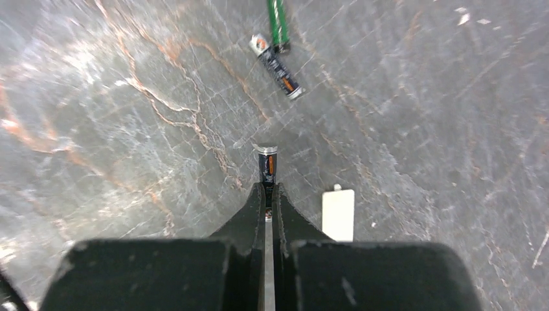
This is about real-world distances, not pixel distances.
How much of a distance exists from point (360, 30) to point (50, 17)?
17.4cm

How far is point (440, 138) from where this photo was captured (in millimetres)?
210

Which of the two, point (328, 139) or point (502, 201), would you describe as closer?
point (328, 139)

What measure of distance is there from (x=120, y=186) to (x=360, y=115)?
0.16m

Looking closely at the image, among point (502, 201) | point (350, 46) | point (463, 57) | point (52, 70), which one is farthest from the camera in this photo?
point (502, 201)

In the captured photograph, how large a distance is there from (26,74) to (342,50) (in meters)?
0.18

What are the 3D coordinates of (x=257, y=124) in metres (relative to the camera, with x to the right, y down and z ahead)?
(-0.009, -0.020, 0.176)

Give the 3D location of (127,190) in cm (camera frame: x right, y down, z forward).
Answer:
(-8.6, 2.0, 16.5)

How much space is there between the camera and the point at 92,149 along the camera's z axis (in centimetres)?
15.6

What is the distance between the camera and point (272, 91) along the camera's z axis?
0.17 meters

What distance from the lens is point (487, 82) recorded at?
8.28 inches

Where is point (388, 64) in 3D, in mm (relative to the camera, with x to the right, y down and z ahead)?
(78, -62, 188)

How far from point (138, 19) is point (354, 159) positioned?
158mm

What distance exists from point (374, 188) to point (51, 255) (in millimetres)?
211

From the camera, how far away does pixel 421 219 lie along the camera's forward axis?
22.1 centimetres

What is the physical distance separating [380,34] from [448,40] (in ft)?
0.18

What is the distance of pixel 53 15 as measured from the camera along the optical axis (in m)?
0.14

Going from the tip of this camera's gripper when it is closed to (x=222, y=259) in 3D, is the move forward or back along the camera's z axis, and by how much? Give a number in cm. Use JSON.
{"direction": "back", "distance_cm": 11.5}

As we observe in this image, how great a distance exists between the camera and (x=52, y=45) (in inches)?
5.61

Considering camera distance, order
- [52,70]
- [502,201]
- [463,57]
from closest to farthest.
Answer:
[52,70] → [463,57] → [502,201]

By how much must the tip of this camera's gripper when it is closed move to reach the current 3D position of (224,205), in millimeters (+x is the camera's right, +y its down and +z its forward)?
(-30, 15, 31)

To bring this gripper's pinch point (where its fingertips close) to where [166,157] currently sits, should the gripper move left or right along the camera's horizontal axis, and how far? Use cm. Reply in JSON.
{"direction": "left", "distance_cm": 6.2}

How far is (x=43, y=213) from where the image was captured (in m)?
0.16

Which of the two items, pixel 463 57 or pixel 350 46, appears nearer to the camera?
pixel 350 46

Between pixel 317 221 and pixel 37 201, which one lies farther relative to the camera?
pixel 317 221

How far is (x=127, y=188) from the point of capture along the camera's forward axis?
0.17 m

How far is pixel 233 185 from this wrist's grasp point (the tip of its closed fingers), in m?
0.04
